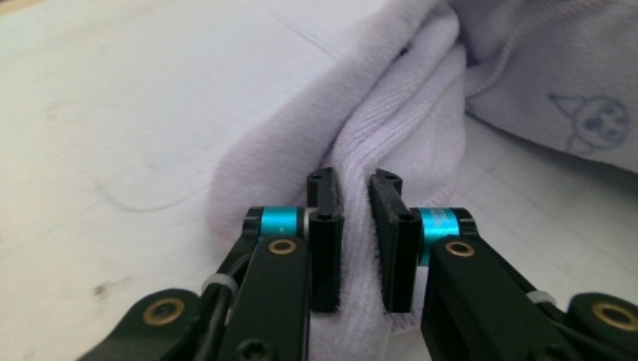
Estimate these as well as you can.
Operator: Compute the depth of pixel column 399, row 29 in camera coordinates.
Robot: Approx. 14.2 cm
Operator: How far is pixel column 193, row 179 located from pixel column 157, row 145?
Robot: Approx. 3.2 cm
Operator: distance camera pixel column 12, row 95
Robot: Approx. 18.7 cm
Operator: Range to pixel column 390, row 322?
Robot: Approx. 8.9 cm
Operator: What is the depth value of pixel column 157, row 145?
Robot: Approx. 16.4 cm
Operator: Where along the depth axis is pixel column 193, row 179, counting from the camera?
Robot: Approx. 15.2 cm
